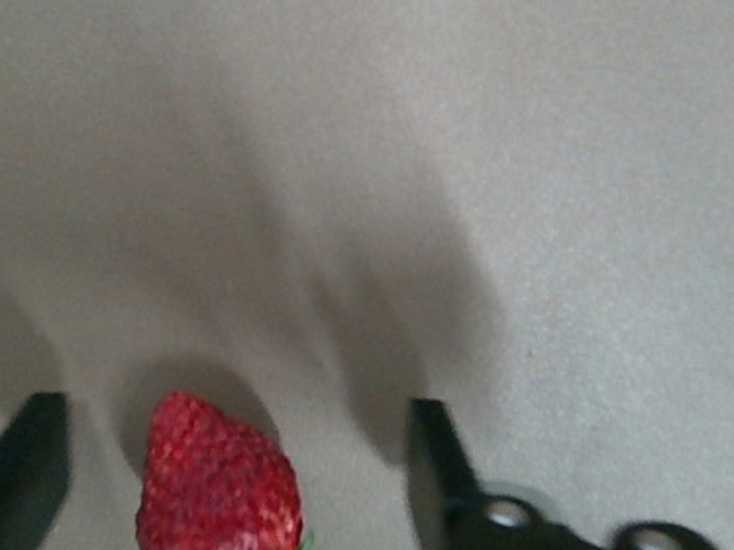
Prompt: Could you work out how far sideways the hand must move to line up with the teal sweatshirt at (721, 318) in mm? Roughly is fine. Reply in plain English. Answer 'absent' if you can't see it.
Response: absent

Prompt: Is there a strawberry in this image? (yes/no)
Response: yes

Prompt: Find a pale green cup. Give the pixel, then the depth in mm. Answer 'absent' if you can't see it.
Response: absent

